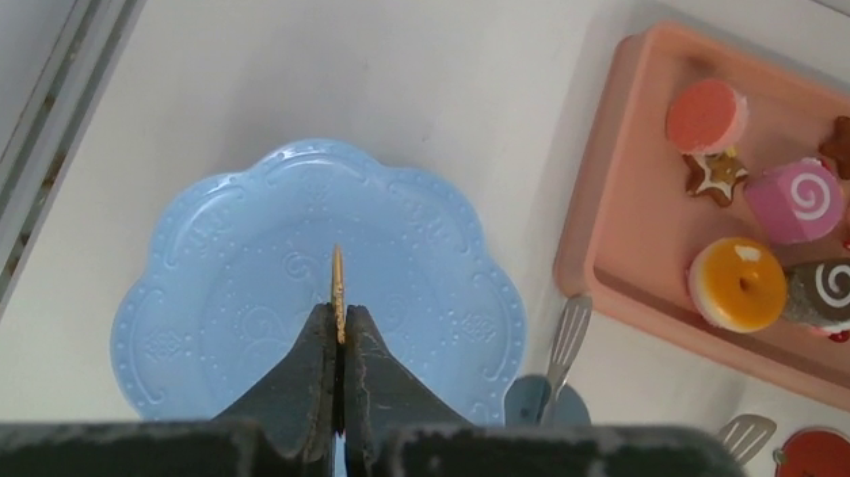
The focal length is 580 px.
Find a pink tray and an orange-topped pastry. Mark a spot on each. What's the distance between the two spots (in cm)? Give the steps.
Pink tray: at (639, 228), depth ≈ 45.4 cm
Orange-topped pastry: at (739, 286), depth ≈ 42.1 cm
Difference in the image plane ≈ 7.2 cm
Depth difference = 45.4 - 42.1 = 3.3 cm
Total distance = √(difference in the image plane² + depth difference²) = √(7.2² + 3.3²) = 7.9 cm
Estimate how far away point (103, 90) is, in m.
0.443
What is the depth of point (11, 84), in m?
0.449
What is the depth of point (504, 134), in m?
0.466
